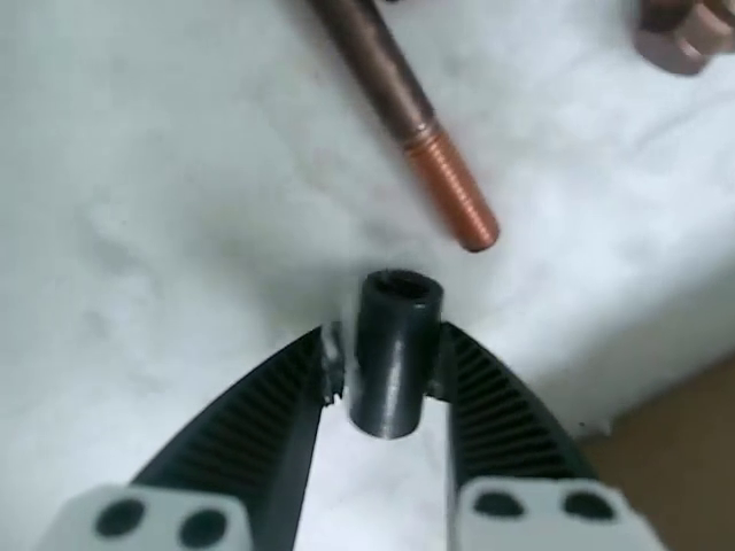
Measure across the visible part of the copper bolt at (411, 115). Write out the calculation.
Real size ≈ 1.1 cm
Edge pixels: (388, 130), (431, 104)
Size in the image = √((431 - 388)² + (130 - 104)²) = 50 px
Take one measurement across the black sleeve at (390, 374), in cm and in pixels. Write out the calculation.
Real size ≈ 4.1 cm
Edge pixels: (379, 438), (409, 270)
Size in the image = √((409 - 379)² + (438 - 270)²) = 171 px
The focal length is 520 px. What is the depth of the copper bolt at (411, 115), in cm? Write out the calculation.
Distance = focal length × real size / size in the image = 520 × 1.1 / 50 = 11.4 cm
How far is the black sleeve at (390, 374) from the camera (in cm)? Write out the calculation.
Distance = focal length × real size / size in the image = 520 × 4.1 / 171 = 12.5 cm
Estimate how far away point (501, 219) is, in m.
0.127
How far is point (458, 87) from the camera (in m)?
0.115
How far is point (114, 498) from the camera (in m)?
0.077
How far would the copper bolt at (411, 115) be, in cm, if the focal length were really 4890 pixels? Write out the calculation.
Distance = focal length × real size / size in the image = 4890 × 1.1 / 50 = 107.6 cm
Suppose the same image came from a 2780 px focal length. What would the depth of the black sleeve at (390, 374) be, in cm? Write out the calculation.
Distance = focal length × real size / size in the image = 2780 × 4.1 / 171 = 66.7 cm
